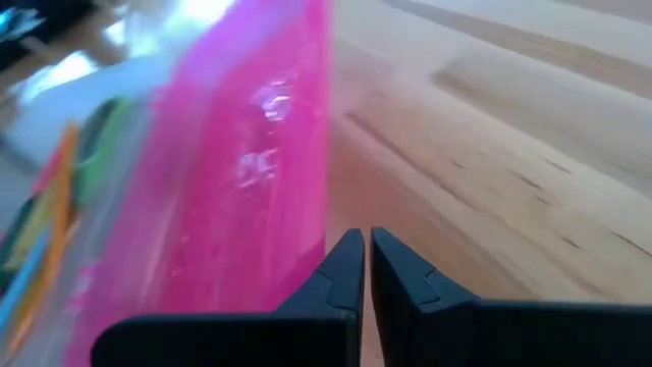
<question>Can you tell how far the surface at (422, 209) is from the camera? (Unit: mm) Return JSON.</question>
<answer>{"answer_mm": 150}</answer>
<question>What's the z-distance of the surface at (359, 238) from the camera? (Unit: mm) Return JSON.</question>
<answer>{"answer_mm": 96}</answer>
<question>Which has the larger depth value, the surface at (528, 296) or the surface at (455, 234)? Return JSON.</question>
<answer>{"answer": "surface at (455, 234)"}</answer>
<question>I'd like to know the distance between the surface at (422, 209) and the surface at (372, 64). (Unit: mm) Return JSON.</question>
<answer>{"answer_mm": 112}</answer>
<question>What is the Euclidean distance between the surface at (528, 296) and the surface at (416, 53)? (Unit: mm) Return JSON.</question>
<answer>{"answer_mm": 152}</answer>
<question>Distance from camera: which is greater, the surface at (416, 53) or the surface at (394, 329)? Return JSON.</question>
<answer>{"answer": "surface at (416, 53)"}</answer>
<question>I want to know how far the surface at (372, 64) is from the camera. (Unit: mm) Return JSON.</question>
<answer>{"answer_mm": 215}</answer>
